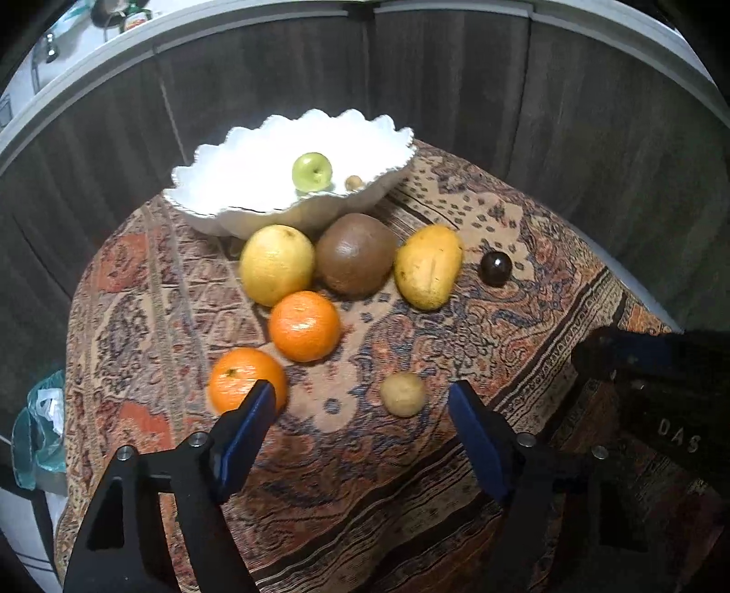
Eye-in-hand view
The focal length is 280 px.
Q1. How far away from the viewer does the yellow citrus @ (277, 265) sit, in meters? No need to be exact.
A1. The depth of the yellow citrus @ (277, 265) is 0.17m.

Q2. How far away from the viewer does the green apple @ (311, 171) sit, in meters? No need to be exact.
A2. The depth of the green apple @ (311, 171) is 0.27m.

Q3. How far away from the viewer does the dark round fruit @ (495, 268) sit, in meters? No need to be exact.
A3. The depth of the dark round fruit @ (495, 268) is 0.20m.

Q4. How far away from the viewer does the small brownish-yellow fruit @ (404, 393) sit, in meters? No need to be exact.
A4. The depth of the small brownish-yellow fruit @ (404, 393) is 0.15m.

Q5. How far away from the viewer does the patterned cloth @ (137, 292) sit, in meters? No need to be exact.
A5. The depth of the patterned cloth @ (137, 292) is 0.23m.

Q6. How far away from the viewer does the yellow mango @ (428, 267) sit, in meters? No need to be exact.
A6. The depth of the yellow mango @ (428, 267) is 0.19m.

Q7. Where along the depth axis is the round brown fruit @ (356, 253), counting from the camera, in meters? No need to be exact.
A7. Looking through the camera, the round brown fruit @ (356, 253) is about 0.19m away.

Q8. I need the actual distance from the yellow mango @ (428, 267) to the green apple @ (311, 171), not the on-screen one. Report lengths in meters. No need to be exact.
A8. The green apple @ (311, 171) lies at a distance from the yellow mango @ (428, 267) of about 0.17m.

